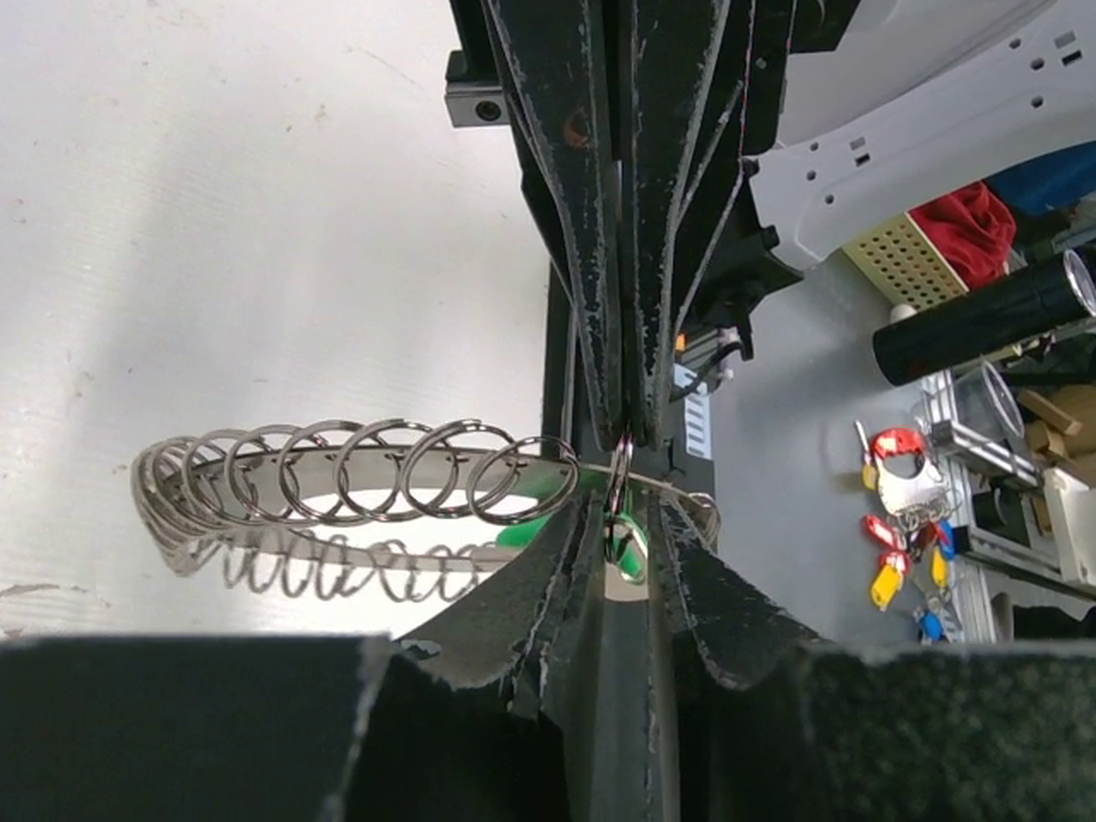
1. Give your best guess for how wide the black cylinder near (1033, 300) is. (Unit: cm) Just the number.
6.3
2. Guess how far the black cylinder near (1033, 300) is from the lens. (Unit: cm) Just the number.
71.5
